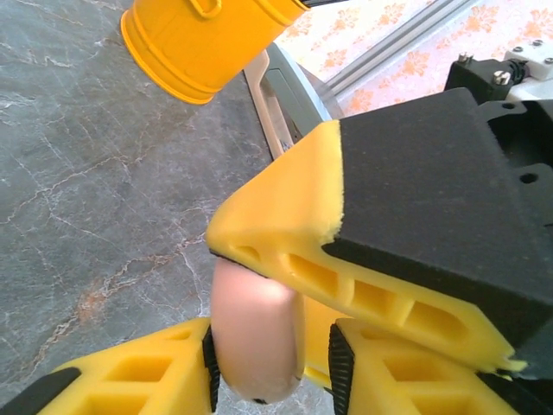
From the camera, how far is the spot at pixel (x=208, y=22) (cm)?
22.3 cm
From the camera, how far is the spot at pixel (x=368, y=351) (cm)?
6.9 cm
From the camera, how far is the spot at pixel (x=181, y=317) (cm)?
18.4 cm
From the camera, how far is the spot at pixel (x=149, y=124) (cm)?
23.2 cm
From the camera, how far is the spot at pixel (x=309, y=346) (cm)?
11.1 cm
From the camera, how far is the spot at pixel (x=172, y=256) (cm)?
19.7 cm
